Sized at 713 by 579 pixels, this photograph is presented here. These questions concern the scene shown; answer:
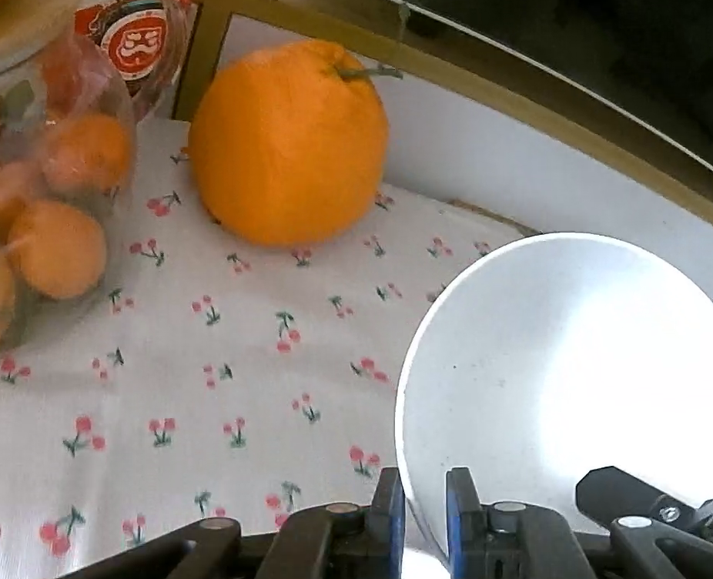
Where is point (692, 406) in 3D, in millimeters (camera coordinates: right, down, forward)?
(107, 36, 157)

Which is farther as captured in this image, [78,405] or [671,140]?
[671,140]

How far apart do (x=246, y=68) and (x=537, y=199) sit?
0.708ft

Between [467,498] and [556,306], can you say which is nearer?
[467,498]

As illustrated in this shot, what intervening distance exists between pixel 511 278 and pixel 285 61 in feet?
0.449

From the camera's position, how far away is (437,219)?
0.342m

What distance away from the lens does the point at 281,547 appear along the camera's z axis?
3.30 inches

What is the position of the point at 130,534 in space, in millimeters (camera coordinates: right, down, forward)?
(-83, 84, 179)

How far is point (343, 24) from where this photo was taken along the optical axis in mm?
289

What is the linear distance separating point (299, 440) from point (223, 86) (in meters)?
0.156

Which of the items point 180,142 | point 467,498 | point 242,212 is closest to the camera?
point 467,498

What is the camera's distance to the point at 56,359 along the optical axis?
20.4 cm

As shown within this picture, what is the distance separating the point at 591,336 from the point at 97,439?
179 millimetres

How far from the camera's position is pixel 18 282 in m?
0.189

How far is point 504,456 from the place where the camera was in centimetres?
16.5

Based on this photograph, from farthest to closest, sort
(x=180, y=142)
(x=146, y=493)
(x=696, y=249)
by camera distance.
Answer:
(x=696, y=249), (x=180, y=142), (x=146, y=493)

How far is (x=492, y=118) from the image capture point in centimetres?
32.4

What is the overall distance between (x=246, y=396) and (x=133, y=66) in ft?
0.528

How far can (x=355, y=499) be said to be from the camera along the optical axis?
222 mm

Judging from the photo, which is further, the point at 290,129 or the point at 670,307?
the point at 290,129

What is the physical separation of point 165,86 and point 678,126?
0.872 ft

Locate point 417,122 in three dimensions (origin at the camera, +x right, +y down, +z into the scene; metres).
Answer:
(0.035, -0.100, 0.329)

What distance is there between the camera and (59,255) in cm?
19.7
